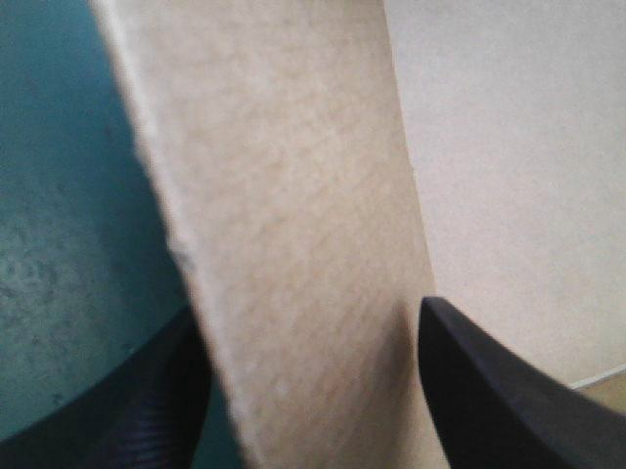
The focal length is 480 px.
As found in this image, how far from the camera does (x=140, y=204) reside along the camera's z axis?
0.529ft

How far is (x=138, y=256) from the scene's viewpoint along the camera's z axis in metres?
0.165

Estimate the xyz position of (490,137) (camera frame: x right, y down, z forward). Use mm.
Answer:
(65, -26, 174)

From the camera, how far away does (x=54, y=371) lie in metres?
0.167

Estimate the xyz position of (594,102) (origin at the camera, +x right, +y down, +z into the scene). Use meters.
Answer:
(0.104, -0.040, 0.178)

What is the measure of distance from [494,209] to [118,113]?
0.443 ft

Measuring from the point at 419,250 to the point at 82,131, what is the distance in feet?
0.381

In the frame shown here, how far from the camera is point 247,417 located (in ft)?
0.221

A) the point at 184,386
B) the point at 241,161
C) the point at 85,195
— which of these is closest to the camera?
the point at 241,161

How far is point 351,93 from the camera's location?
4.70 inches

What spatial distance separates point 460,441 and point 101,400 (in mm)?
66

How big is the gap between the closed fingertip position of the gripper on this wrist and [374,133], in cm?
5.7

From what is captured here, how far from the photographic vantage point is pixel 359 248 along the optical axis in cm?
11.2

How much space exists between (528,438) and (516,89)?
5.43 inches

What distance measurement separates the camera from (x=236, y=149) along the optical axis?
0.071m

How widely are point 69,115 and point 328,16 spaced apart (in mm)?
91

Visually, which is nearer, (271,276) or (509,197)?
(271,276)

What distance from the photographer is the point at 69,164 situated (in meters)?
0.155

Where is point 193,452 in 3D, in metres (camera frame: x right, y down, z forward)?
(-0.025, 0.051, 0.103)

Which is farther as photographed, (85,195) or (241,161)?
(85,195)

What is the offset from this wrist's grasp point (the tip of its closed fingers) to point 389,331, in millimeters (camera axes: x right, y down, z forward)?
(19, 0, 4)

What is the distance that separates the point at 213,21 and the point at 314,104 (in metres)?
0.033

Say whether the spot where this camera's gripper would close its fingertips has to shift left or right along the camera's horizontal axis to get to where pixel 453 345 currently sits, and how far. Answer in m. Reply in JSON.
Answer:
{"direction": "right", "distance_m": 0.026}

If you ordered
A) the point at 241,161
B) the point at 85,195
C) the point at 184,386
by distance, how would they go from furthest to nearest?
the point at 85,195 > the point at 184,386 > the point at 241,161

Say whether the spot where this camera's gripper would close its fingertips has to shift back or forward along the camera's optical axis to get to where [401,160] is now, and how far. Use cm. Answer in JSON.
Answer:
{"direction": "forward", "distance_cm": 3.9}

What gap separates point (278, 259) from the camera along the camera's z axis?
0.256 feet

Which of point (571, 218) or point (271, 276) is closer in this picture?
point (271, 276)
